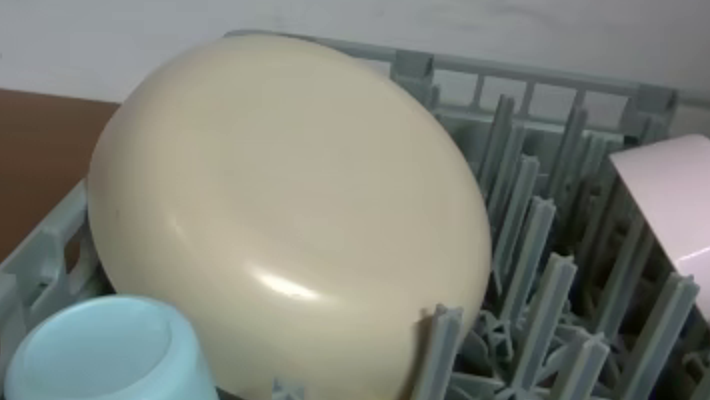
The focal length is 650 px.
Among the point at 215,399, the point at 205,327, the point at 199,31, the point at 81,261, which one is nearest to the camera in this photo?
the point at 215,399

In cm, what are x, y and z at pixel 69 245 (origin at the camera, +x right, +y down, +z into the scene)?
(-12.7, 2.0, 27.7)

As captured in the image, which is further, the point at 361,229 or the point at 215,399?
the point at 361,229

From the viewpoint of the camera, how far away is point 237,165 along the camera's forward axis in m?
0.268

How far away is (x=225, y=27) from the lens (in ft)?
1.936

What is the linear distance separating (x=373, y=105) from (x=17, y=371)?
20.7cm

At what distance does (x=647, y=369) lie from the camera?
1.036 ft

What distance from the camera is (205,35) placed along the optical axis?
0.594 meters

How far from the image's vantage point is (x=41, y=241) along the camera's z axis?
0.244 m

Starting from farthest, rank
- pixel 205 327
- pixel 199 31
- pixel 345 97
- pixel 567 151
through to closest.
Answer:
1. pixel 199 31
2. pixel 567 151
3. pixel 345 97
4. pixel 205 327

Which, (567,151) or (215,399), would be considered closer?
(215,399)

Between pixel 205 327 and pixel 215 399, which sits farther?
pixel 205 327

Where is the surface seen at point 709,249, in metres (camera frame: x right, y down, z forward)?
(0.169, 0.024, 0.325)

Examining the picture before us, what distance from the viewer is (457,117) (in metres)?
0.507

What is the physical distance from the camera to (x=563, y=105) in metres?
0.611

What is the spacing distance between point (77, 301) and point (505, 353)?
0.220m

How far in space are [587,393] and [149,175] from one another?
190 mm

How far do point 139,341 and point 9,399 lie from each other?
3.8 cm

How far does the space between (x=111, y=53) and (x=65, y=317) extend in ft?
1.525

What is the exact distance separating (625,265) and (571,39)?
303mm

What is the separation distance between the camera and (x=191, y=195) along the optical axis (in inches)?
9.81

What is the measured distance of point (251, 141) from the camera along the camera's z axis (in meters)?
0.280

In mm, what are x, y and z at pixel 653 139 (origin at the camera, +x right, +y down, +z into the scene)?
(226, -47, 515)
